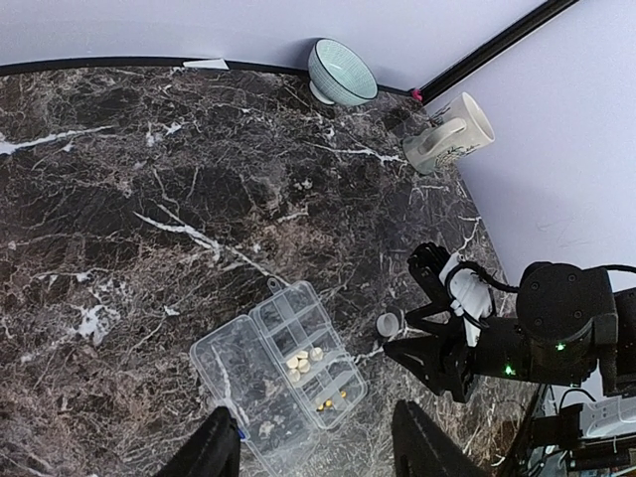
The spot at x=273, y=103 is at a depth of 0.40 m.
The range from the camera to the spot at x=176, y=270 is 0.26 m.
The camera's distance to the spot at x=288, y=98 comes out to 0.42 m.
In this image, the depth of the spot at x=439, y=180 is roughly 0.60 m.
Looking through the camera, the spot at x=530, y=114 is about 0.60 m away.
From the lens, the spot at x=351, y=26 is about 0.43 m away.
The real-world distance between the spot at x=351, y=26 and the spot at x=176, y=270 is approximately 0.41 m.
